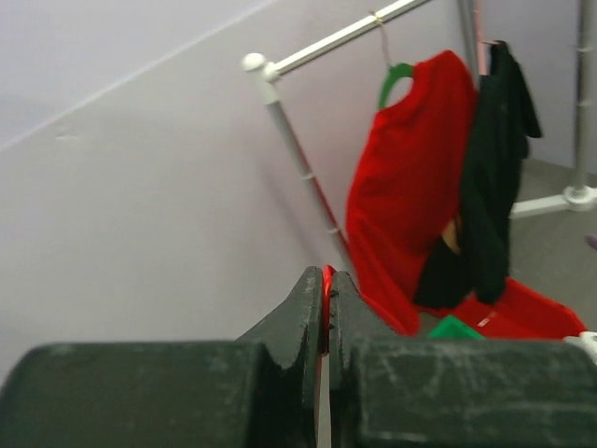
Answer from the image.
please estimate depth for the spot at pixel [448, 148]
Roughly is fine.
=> Somewhere near 71 centimeters.
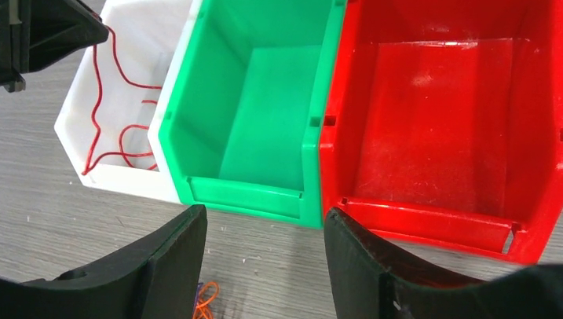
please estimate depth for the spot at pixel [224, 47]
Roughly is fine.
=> Somewhere near 30 centimeters.
